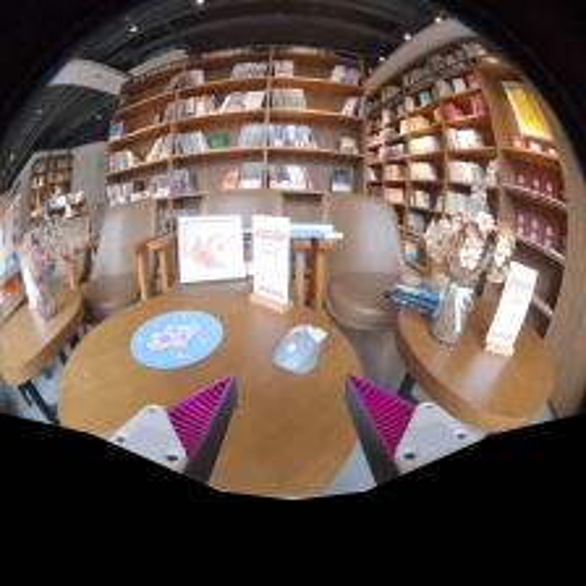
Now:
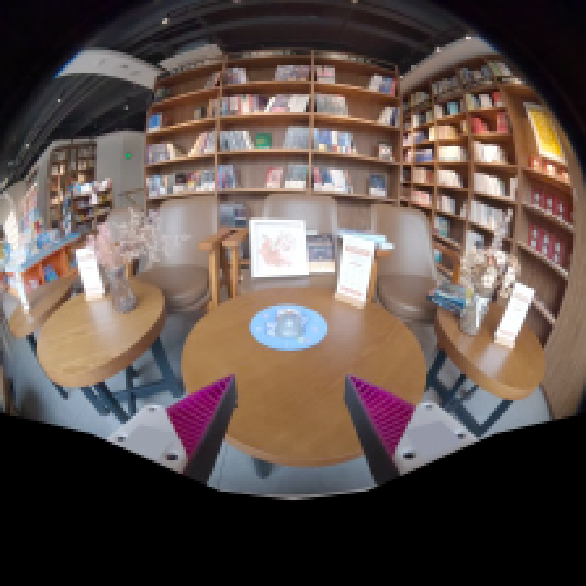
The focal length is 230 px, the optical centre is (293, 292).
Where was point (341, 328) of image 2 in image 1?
[244, 340]
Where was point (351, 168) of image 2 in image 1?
[312, 164]
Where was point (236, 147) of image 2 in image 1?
[190, 150]
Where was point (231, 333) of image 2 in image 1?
[112, 343]
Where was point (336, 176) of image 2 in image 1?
[293, 173]
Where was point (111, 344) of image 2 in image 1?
[30, 348]
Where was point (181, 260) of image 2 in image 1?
[122, 268]
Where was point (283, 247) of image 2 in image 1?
[216, 246]
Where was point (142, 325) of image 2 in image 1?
[53, 332]
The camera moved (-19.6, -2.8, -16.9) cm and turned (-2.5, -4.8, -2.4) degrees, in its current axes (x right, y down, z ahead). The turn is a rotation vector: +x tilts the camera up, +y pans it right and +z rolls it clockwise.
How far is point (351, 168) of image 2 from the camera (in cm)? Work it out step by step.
Same point in image 1: (312, 164)
Lens distortion: too large to triangulate
Depth by eye ≈ 203.4 cm
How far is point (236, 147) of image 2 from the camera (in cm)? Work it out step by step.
Same point in image 1: (190, 150)
Lens distortion: too large to triangulate
Depth by eye ≈ 175.3 cm
